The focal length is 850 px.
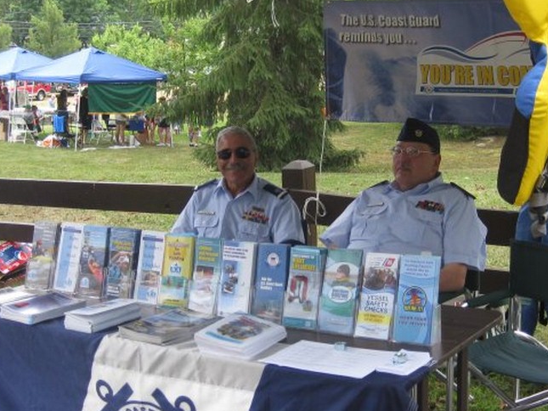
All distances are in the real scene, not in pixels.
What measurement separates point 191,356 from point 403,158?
5.54ft

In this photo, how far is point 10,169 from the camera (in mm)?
16565

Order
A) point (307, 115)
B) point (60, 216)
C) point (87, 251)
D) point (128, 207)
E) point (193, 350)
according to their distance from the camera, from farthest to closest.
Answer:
point (307, 115), point (60, 216), point (128, 207), point (87, 251), point (193, 350)

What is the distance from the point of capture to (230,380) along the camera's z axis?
2.47 meters

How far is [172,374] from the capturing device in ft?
8.41

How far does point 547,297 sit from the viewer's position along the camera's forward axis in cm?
349

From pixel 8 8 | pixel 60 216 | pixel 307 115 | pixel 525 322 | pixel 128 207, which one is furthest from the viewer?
pixel 8 8

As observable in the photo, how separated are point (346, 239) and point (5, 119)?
21.4 m

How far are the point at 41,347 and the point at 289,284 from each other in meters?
0.86

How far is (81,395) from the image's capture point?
9.09ft

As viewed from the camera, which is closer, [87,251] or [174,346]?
[174,346]

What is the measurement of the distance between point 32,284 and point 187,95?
35.4ft

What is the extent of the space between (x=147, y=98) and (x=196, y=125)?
7.56m

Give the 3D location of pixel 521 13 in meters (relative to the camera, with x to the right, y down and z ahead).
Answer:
(0.68, -0.53, 2.30)

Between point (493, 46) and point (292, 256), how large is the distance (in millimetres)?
2117

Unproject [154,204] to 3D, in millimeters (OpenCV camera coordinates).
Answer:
(-794, -9, 5668)

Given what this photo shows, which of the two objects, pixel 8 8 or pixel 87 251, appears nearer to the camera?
pixel 87 251

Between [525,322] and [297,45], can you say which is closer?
[525,322]

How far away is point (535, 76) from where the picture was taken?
2.27m

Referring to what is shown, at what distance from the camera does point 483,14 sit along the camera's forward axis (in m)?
4.24

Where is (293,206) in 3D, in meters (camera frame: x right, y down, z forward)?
(0.09, 0.01, 3.90)

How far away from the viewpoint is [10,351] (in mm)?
2936

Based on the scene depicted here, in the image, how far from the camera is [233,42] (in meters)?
13.7
